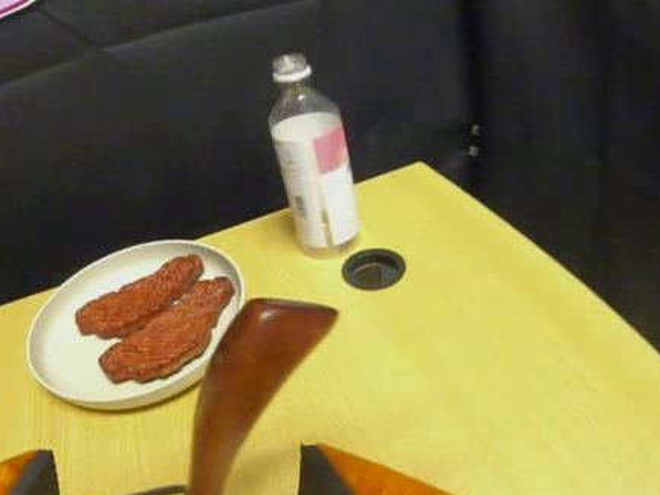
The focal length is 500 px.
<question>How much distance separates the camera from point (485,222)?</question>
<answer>46.2 centimeters</answer>
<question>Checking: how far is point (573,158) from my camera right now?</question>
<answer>70.3 centimeters</answer>
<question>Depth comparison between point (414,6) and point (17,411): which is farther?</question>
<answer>point (414,6)</answer>
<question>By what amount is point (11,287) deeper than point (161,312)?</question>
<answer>17.0 centimeters</answer>
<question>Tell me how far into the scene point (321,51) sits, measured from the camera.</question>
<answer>60.9 centimeters</answer>
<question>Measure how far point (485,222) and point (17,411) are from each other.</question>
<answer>46.4 centimeters</answer>
